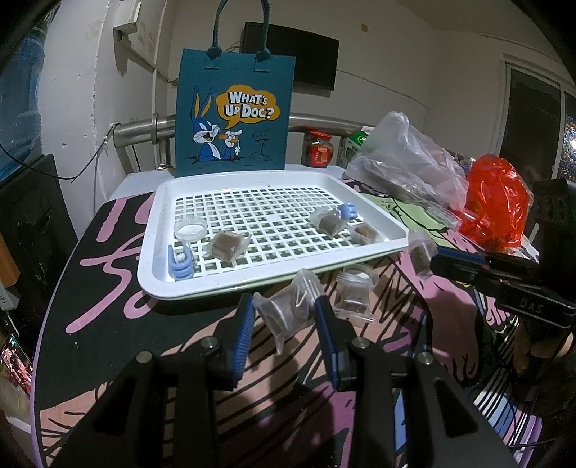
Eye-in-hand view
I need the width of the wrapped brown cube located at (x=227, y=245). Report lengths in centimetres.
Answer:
3.6 cm
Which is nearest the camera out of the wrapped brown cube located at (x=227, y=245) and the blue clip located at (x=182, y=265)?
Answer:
The blue clip
